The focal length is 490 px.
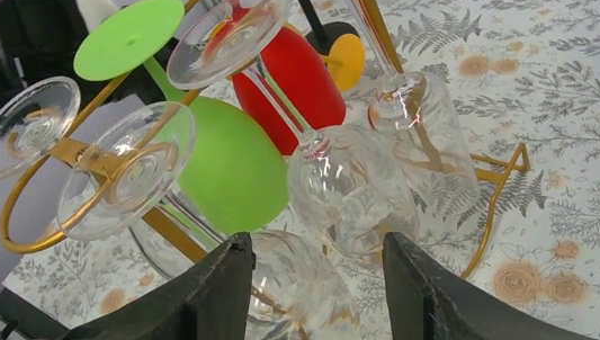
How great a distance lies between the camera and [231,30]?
23.8 centimetres

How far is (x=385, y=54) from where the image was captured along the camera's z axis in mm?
408

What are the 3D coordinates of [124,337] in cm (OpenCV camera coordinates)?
(-2.6, 2.5, 7.2)

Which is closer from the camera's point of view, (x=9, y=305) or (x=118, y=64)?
(x=118, y=64)

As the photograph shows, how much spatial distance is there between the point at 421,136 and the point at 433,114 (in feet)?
0.06

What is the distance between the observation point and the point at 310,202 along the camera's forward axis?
0.28 m

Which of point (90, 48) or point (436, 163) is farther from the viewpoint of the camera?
point (436, 163)

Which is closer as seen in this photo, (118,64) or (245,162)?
(118,64)

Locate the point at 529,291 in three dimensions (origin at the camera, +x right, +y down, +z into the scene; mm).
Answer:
(210, 111, 433)

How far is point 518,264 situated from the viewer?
453 mm

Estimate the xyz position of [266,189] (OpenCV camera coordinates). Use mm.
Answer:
(-25, 15, 372)

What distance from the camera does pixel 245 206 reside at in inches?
14.44

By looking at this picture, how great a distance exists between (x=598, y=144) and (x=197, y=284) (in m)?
0.52

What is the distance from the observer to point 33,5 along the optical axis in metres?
0.41

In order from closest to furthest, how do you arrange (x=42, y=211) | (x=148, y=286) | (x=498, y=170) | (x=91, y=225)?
(x=91, y=225)
(x=498, y=170)
(x=148, y=286)
(x=42, y=211)

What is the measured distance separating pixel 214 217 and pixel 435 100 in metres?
0.18

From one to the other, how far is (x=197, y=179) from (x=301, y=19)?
623mm

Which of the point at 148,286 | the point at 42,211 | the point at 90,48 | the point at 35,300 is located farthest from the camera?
the point at 42,211

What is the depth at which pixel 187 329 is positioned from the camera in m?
0.08

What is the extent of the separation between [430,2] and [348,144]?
573 millimetres

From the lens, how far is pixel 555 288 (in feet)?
1.39

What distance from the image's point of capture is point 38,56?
42.7 centimetres

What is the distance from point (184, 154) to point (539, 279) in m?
0.38
